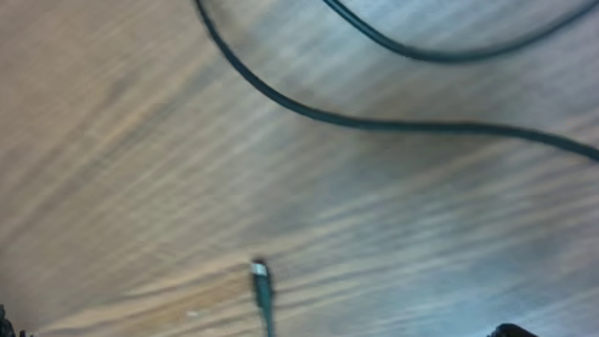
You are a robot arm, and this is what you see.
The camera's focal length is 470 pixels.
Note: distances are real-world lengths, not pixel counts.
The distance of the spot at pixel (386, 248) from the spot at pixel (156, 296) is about 150 mm.
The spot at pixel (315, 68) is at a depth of 241 mm.
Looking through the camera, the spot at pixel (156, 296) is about 295 mm away.
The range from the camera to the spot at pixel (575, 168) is 225 mm.
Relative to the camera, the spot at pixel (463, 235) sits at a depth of 243 mm.
